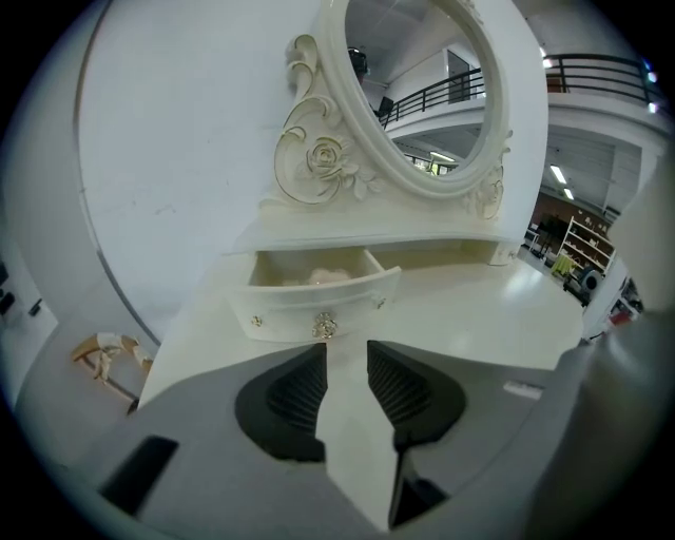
Between the ornate metal knob at [325, 327] and the surface at [441, 295], the nearer to the camera turns out to be the ornate metal knob at [325, 327].
The z-distance from the camera to the drawer at [315, 307] is 0.152 metres.
The depth of the surface at [194, 257] is 0.313 metres.
From where the picture was taken, the surface at [268, 278] is about 0.220 metres away.
The camera depth at the surface at [216, 302] is 0.215 metres.
The photo places the surface at [341, 213] at a depth of 0.301 metres.
Comparing how far the surface at [299, 371] and the surface at [354, 236] are from the camera, the farther is the surface at [354, 236].
